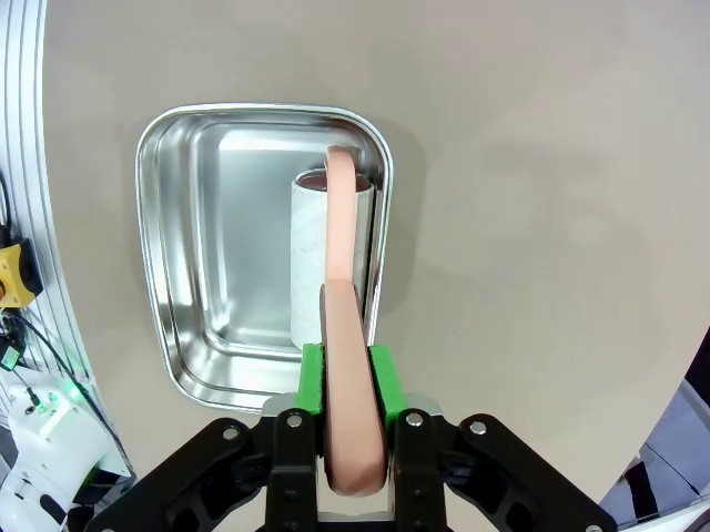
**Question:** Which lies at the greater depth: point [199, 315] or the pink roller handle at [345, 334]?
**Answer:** Point [199, 315].

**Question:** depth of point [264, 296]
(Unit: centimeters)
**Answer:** ~27.0 cm.

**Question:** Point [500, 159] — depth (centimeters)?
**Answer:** ~23.1 cm.

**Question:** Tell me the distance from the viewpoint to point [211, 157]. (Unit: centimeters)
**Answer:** ~22.7 cm.

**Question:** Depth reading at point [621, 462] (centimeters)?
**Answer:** ~37.4 cm.

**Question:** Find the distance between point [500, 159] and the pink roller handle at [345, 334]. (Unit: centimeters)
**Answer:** ~15.6 cm.

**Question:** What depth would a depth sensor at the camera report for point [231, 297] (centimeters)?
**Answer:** ~27.0 cm.

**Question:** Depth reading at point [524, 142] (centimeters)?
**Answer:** ~22.6 cm.

